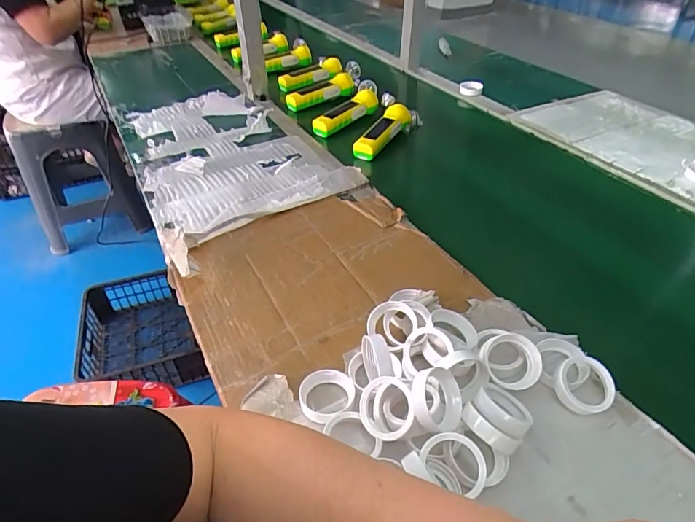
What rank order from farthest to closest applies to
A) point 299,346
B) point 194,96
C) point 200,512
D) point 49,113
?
1. point 49,113
2. point 194,96
3. point 299,346
4. point 200,512

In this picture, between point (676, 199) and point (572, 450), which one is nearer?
point (572, 450)

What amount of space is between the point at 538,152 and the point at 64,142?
1.093m

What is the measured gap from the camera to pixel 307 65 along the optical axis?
85.7 centimetres

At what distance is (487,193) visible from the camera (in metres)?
0.849

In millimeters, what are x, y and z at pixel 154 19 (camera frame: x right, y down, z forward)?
(-349, -436, 811)

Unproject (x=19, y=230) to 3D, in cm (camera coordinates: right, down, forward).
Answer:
(-101.5, -9.3, 138.9)

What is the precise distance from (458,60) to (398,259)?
0.681 metres

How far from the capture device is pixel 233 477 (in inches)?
10.77

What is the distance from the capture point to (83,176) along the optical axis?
1.404 meters

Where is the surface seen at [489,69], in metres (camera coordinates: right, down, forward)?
(0.275, -0.371, 0.872)

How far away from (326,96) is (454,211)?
0.327 m

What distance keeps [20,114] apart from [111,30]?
1.054ft

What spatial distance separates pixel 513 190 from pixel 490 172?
5.6 cm

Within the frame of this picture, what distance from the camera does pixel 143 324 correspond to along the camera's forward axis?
1317mm

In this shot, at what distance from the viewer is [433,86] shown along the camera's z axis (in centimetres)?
92.5

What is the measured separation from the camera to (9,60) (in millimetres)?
867

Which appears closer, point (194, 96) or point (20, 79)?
point (194, 96)

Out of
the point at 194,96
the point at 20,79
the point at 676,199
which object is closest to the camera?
the point at 676,199

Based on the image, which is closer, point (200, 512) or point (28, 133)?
point (200, 512)

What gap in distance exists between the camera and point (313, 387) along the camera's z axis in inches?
17.51

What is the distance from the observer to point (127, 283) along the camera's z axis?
1.276 metres

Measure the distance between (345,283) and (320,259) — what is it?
0.048m
